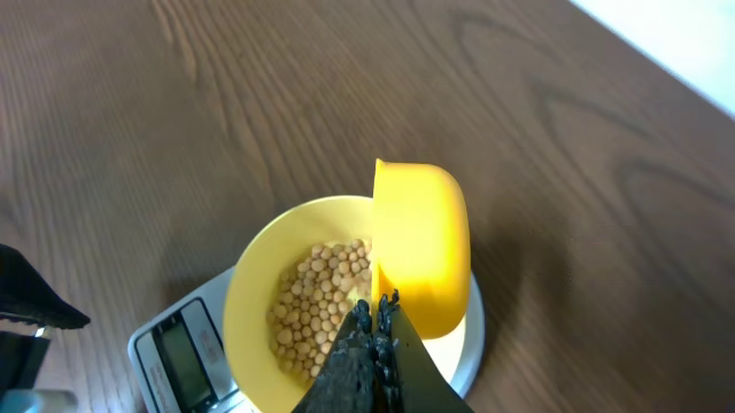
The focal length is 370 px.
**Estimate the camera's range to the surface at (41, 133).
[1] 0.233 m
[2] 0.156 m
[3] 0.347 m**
3

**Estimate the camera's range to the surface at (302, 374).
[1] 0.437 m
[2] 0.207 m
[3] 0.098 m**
2

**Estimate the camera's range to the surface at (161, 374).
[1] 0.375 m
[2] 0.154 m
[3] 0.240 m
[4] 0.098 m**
3

